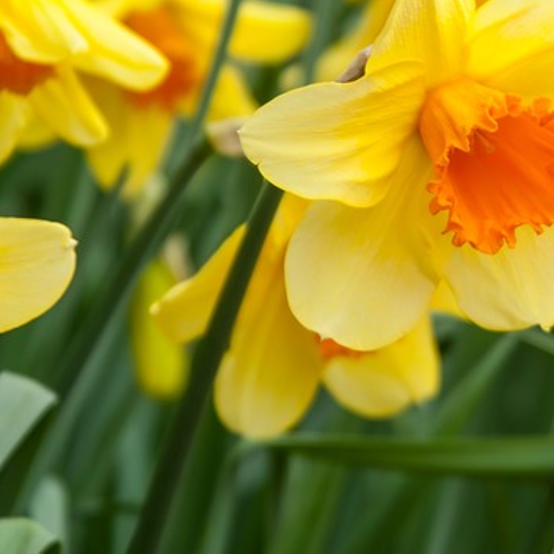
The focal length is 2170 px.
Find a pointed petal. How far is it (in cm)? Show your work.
Pixel: (368, 262)
Opposite edges: (320, 335), (429, 164)
Size in the image = √((429 - 320)² + (335 - 164)²) = 203 px
Real size ≈ 3.4 cm
Depth = focal length · real size / size in the image = 2170 · 3.4 / 203 = 36.3 cm
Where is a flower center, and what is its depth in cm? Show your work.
Pixel: (498, 162)
Opposite edges: (433, 90), (553, 223)
Size in the image = √((553 - 433)² + (223 - 90)²) = 179 px
Real size ≈ 3.0 cm
Depth = focal length · real size / size in the image = 2170 · 3.0 / 179 = 36.4 cm
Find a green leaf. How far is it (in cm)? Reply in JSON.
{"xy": [455, 454], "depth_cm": 43.2}
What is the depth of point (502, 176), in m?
0.368
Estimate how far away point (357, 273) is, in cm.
36.5
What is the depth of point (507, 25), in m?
0.359
